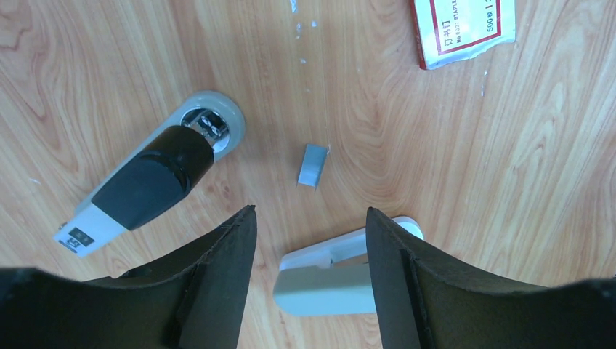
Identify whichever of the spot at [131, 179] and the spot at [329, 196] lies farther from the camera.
The spot at [329, 196]

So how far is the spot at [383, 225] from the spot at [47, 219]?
26.5 centimeters

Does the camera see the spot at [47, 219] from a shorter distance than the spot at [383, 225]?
No

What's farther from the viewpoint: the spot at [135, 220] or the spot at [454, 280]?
The spot at [135, 220]

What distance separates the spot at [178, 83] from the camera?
17.2 centimeters

